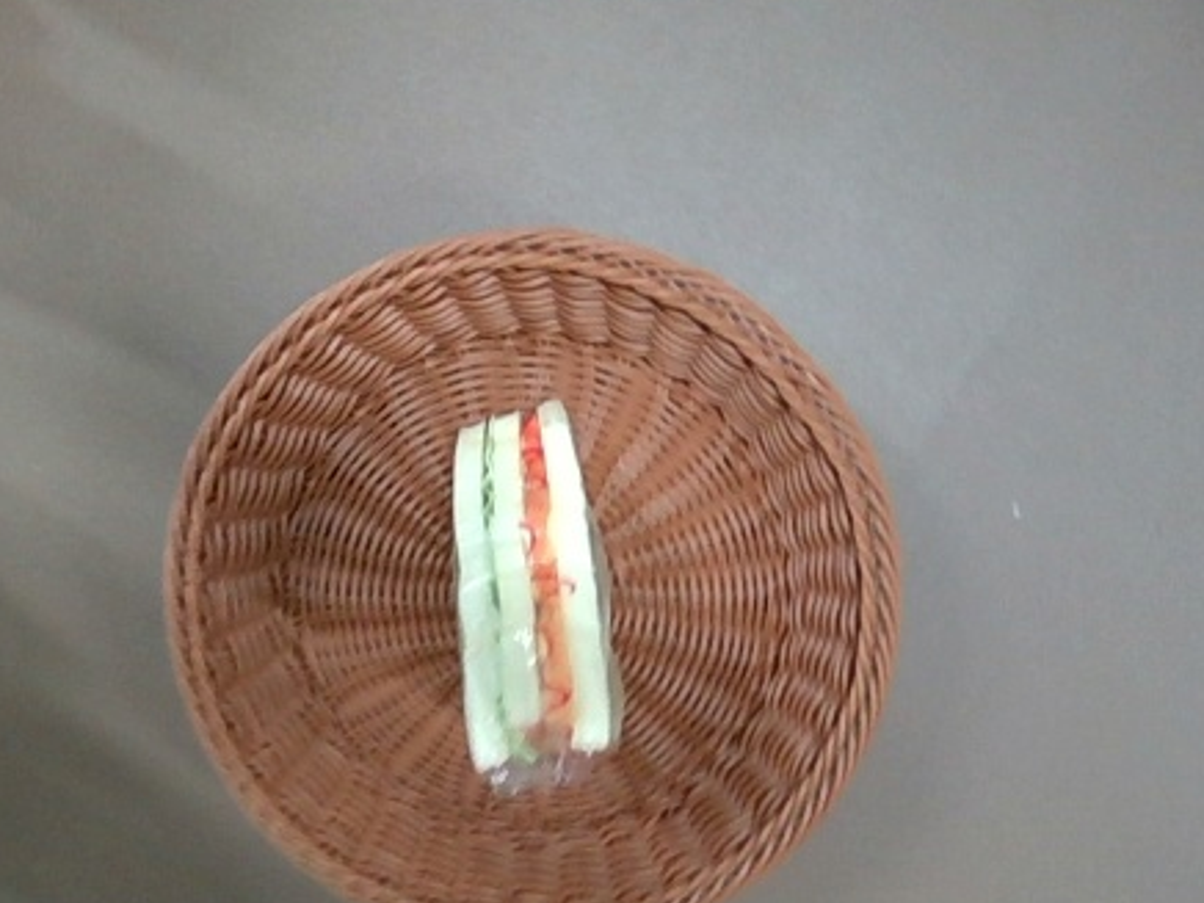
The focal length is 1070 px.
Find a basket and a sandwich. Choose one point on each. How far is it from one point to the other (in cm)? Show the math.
Basket: pixel (769, 354), depth: about 39.7 cm
Sandwich: pixel (537, 586), depth: about 37.9 cm
Offset in the image plane: about 12.1 cm
Depth offset = 39.7 - 37.9 = 1.8 cm
Straight-line distance = sqrt(offset in the image plane^2 + depth offset^2) = sqrt(12.1^2 + 1.8^2) = 12.2 cm
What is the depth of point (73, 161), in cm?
44.9
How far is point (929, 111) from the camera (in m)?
0.428
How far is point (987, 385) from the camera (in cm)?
44.9
